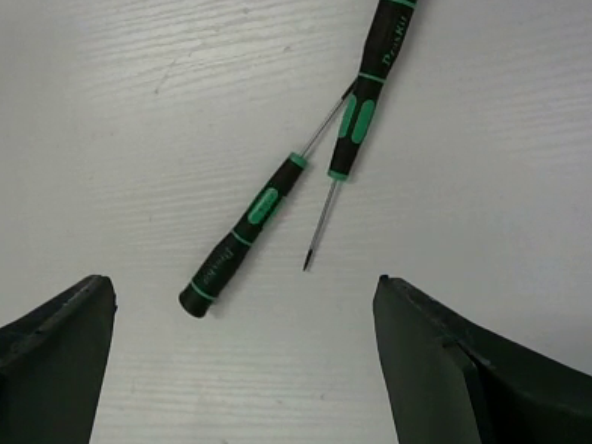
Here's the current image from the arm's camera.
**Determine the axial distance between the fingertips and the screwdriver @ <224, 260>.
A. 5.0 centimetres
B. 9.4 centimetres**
B. 9.4 centimetres

